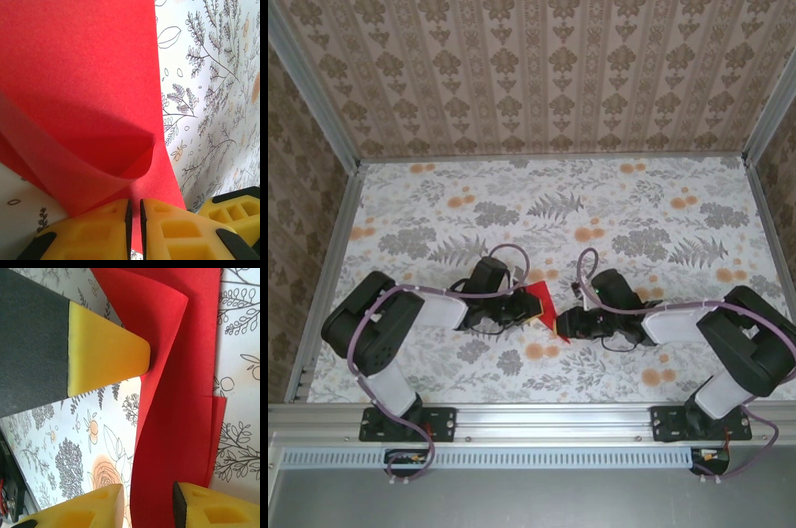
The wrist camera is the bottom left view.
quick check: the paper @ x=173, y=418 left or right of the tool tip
right
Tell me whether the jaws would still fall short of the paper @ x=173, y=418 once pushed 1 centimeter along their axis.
yep
